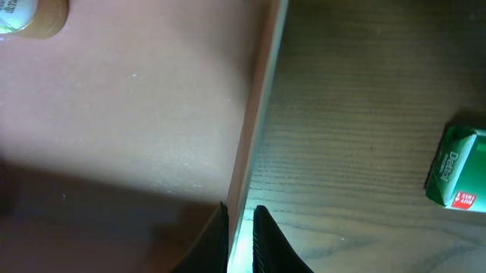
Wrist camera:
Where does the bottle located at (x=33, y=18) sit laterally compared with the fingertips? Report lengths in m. Roughly 0.120m to the left.
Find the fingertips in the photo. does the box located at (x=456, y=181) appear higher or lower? The box located at (x=456, y=181) is higher in the photo.
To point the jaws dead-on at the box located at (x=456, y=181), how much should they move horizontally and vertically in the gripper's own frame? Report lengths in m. Shift 0.144m to the right and 0.025m down.
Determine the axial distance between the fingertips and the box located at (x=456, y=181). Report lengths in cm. 6.4cm or so.
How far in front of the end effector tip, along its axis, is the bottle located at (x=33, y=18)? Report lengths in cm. That'd be 8.3cm.
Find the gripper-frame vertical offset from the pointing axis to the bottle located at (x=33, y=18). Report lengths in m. It's 0.074m up in the gripper's frame.
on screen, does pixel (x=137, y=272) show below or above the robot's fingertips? Pixel (x=137, y=272) appears below the robot's fingertips in the image.
